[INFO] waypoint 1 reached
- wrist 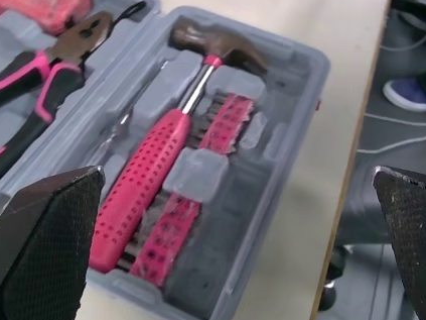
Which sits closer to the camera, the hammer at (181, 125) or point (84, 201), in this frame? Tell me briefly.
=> Point (84, 201), it seems.
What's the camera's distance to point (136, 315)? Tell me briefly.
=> About 7.4 inches.
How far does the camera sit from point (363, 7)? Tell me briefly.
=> I'd estimate 13.5 inches.
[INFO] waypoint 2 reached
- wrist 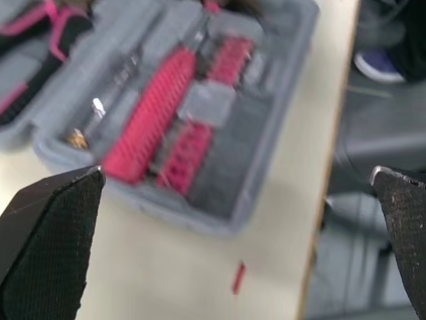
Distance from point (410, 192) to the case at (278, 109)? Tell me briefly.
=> It comes to 6.1 inches.
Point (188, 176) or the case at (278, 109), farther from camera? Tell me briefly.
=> The case at (278, 109) is further away.
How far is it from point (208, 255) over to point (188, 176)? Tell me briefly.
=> Just about 1.6 inches.
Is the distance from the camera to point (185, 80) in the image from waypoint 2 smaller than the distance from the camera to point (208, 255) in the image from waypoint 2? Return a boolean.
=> false
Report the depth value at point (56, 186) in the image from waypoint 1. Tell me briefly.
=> Point (56, 186) in the image from waypoint 1 sits about 3.1 inches away.
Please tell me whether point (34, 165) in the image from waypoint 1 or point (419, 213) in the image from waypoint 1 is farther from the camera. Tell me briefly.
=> Point (34, 165) in the image from waypoint 1 is more distant.
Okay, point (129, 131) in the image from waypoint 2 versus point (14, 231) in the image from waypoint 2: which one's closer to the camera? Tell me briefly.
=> Going with point (14, 231) in the image from waypoint 2.
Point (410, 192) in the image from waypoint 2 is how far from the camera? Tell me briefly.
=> Point (410, 192) in the image from waypoint 2 sits about 3.6 inches away.
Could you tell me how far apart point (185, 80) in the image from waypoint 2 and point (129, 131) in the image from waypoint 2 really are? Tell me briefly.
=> Around 2.0 inches, point to point.
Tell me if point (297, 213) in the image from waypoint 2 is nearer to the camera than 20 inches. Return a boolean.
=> true
